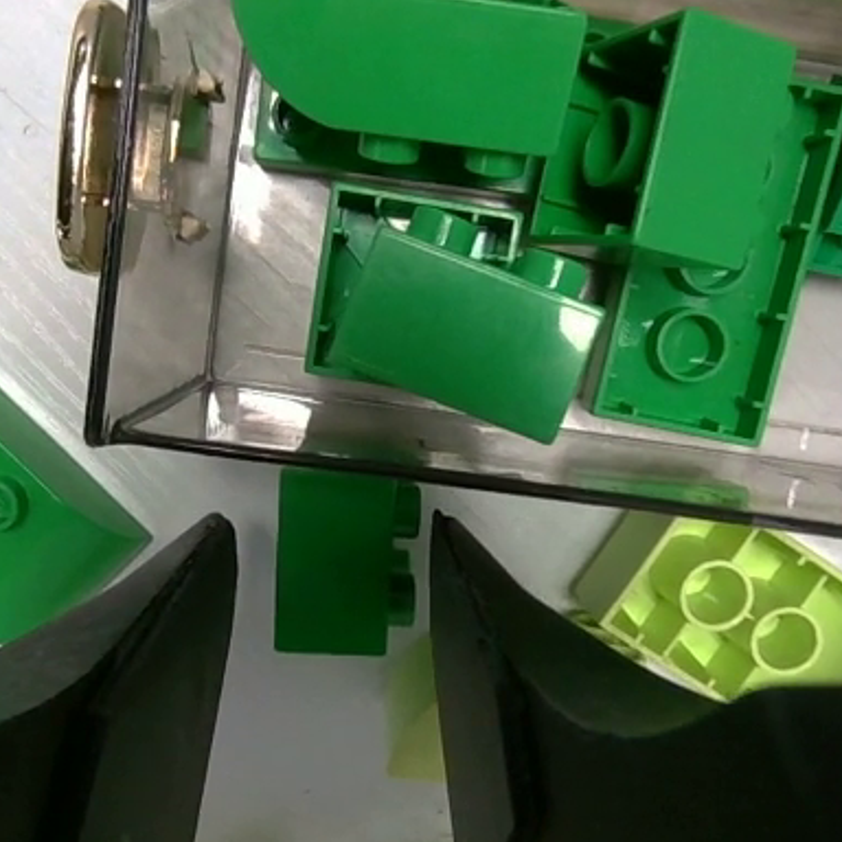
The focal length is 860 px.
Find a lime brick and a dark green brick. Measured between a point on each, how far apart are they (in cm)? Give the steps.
Lime brick: at (740, 604), depth ≈ 15.4 cm
Dark green brick: at (345, 560), depth ≈ 14.2 cm
Offset in the image plane ≈ 7.1 cm
Depth offset = 15.4 - 14.2 = 1.2 cm
Straight-line distance = √(offset in the image plane² + depth offset²) = √(7.1² + 1.2²) = 7.2 cm
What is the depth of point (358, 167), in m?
0.147
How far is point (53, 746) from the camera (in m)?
0.064
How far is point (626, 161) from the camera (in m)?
0.125
